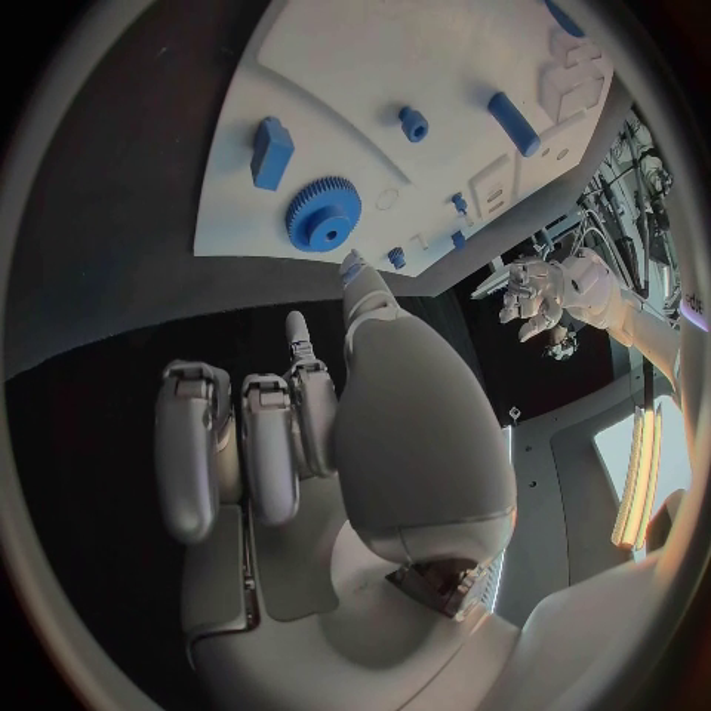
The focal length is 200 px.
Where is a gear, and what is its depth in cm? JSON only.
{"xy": [326, 211], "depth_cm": 12.2}
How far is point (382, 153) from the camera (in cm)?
10.9
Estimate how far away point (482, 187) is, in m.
0.164
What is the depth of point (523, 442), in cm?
174.7
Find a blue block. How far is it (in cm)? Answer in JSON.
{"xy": [270, 159], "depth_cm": 6.5}
